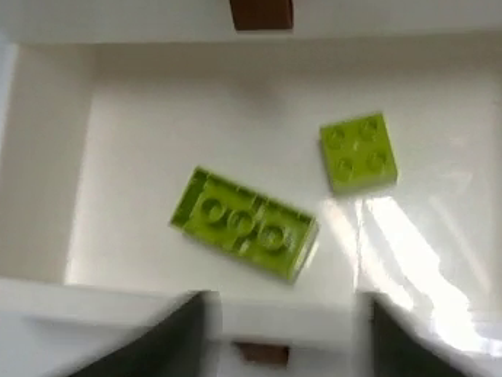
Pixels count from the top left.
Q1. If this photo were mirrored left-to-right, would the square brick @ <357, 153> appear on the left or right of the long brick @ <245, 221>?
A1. Left

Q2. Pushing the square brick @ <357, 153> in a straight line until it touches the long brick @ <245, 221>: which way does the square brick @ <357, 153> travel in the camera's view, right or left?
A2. Left

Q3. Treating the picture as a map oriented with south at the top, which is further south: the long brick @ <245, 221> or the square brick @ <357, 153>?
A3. The square brick

